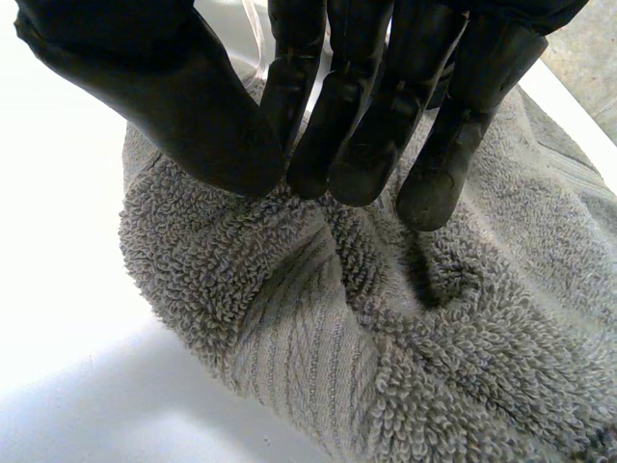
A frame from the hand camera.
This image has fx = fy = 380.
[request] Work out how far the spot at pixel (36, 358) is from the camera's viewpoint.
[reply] 23.6 cm.
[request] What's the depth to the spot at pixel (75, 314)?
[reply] 25.2 cm.
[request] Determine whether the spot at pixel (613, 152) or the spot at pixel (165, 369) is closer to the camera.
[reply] The spot at pixel (165, 369).
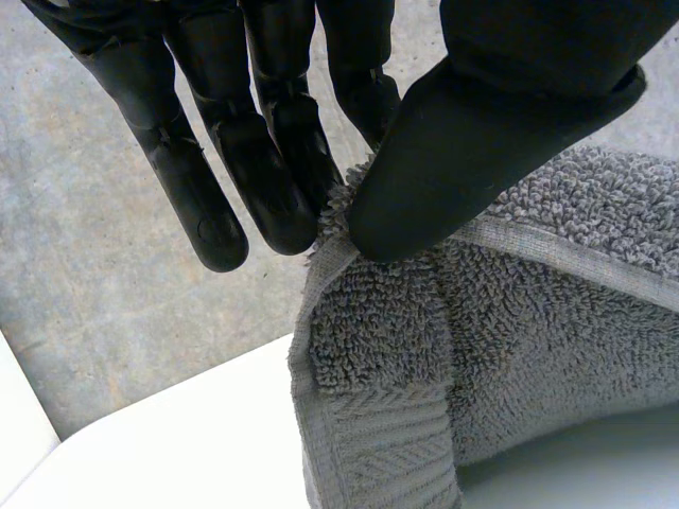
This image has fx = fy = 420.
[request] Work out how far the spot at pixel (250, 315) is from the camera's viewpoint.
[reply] 63.8 cm.
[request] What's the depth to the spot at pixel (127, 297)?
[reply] 60.2 cm.
